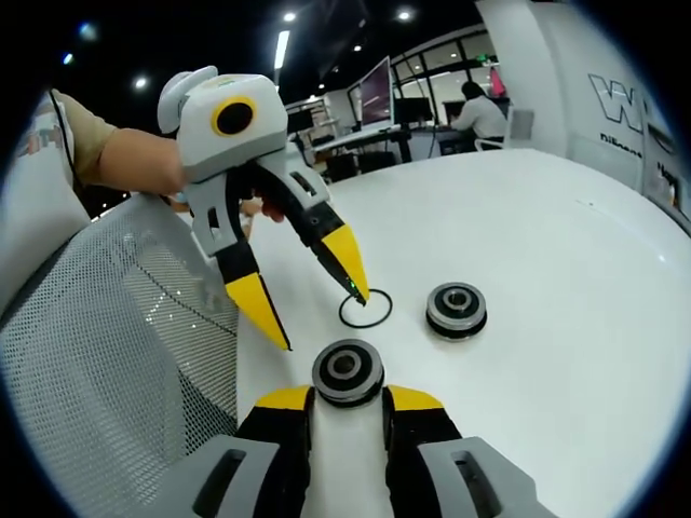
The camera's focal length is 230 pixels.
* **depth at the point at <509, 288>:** 16 centimeters
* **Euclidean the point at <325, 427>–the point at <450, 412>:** 7 centimeters
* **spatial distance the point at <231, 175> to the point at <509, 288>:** 24 centimeters
